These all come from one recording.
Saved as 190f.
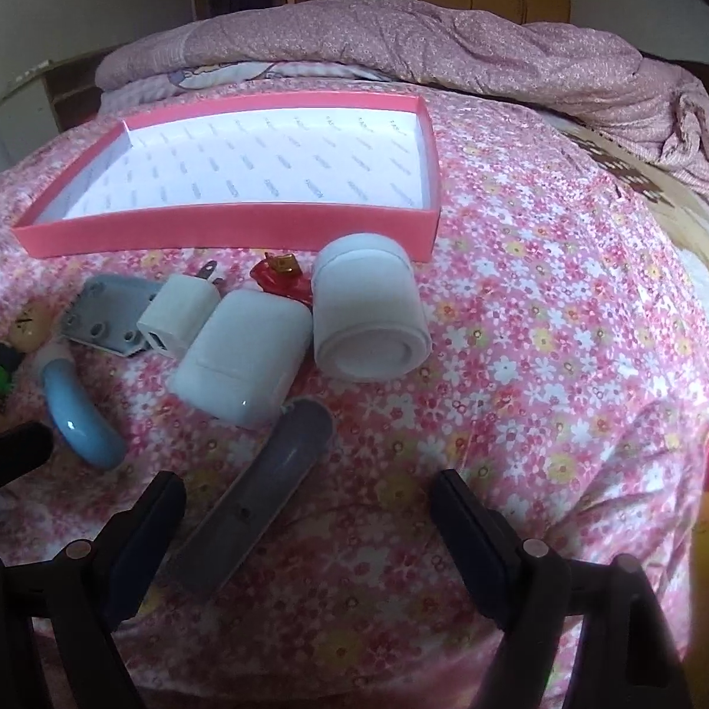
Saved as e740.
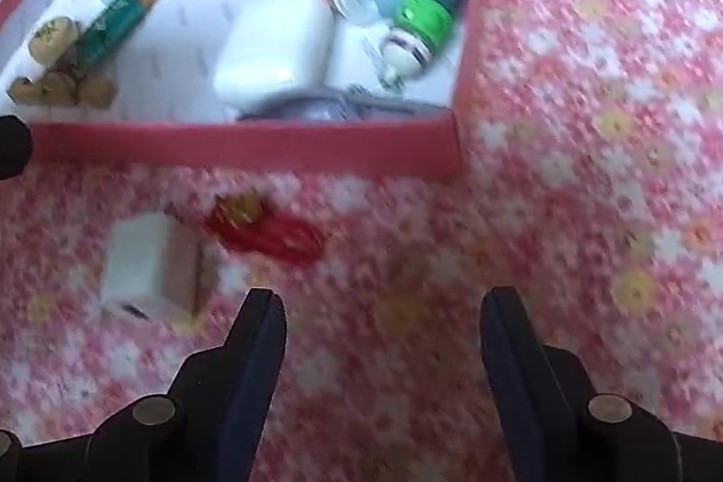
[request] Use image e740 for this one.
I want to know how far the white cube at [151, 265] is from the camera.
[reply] roughly 16cm
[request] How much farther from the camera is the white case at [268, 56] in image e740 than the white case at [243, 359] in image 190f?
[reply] 7cm
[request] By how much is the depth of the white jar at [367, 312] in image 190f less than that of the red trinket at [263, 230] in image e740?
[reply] 6cm
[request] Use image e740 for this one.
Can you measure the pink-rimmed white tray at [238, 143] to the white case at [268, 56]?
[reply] roughly 4cm
